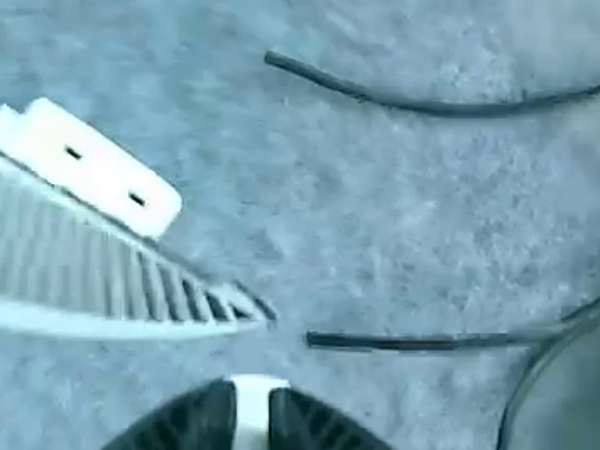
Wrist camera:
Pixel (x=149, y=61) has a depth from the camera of 0.235 metres.
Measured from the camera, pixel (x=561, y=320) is 0.239 metres away.
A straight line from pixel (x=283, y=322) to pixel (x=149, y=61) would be 0.089 metres long.
